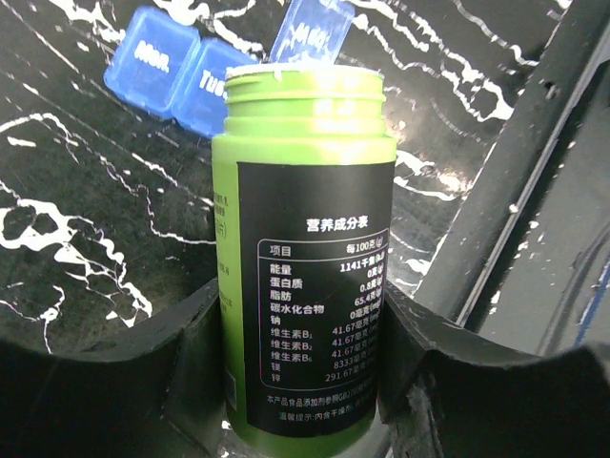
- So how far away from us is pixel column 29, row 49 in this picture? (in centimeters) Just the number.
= 16.5
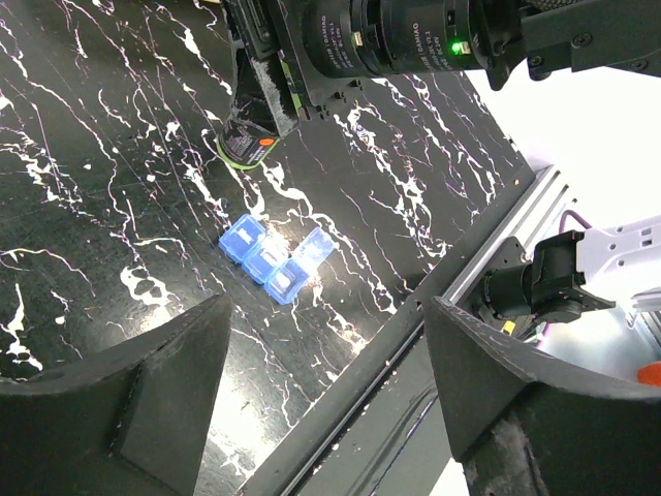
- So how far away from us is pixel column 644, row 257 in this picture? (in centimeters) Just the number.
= 34.5
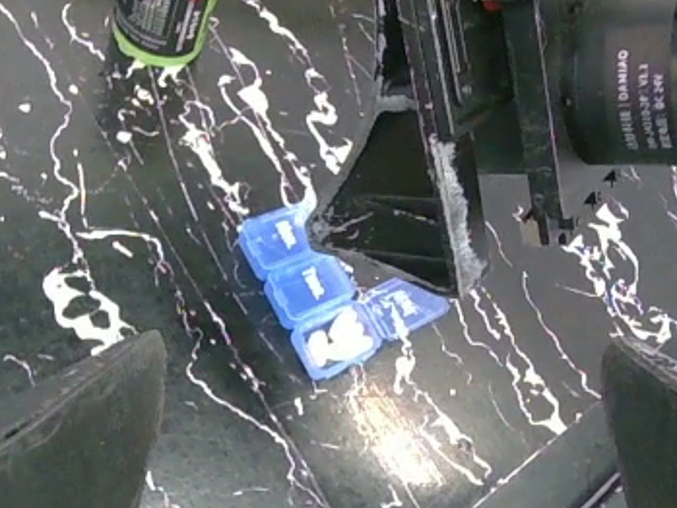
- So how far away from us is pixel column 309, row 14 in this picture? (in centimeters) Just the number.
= 48.5
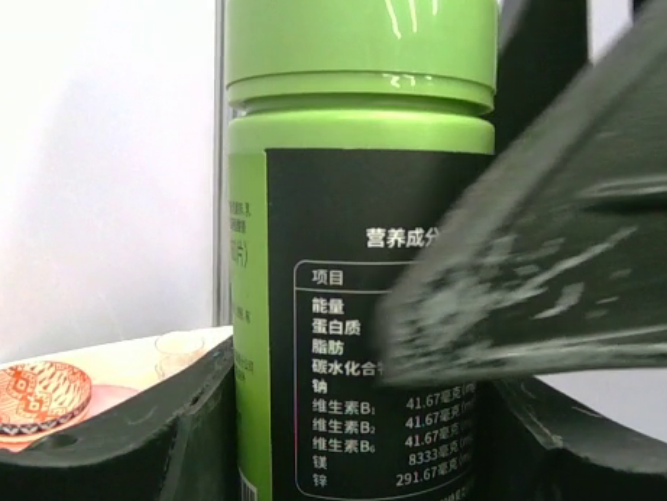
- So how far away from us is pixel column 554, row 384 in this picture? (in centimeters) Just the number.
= 66.5
